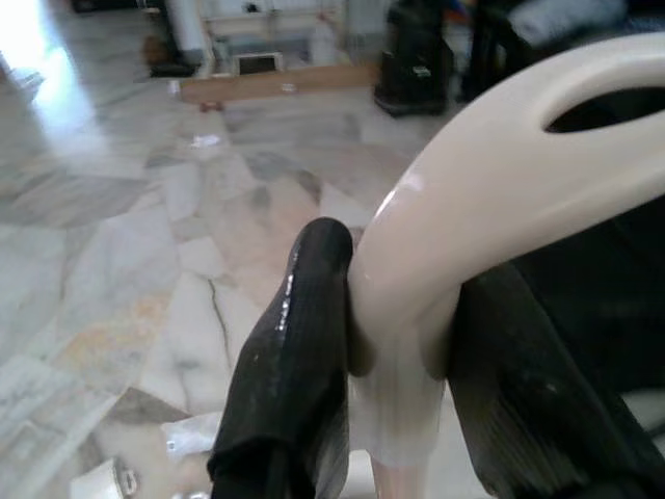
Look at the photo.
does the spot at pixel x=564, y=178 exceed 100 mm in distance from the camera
No.
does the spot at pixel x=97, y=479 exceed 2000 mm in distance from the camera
No.
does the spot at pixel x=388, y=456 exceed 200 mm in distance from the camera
No.
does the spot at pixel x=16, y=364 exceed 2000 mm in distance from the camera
No.
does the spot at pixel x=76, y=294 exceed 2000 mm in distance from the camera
No.
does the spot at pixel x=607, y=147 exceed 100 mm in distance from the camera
No.
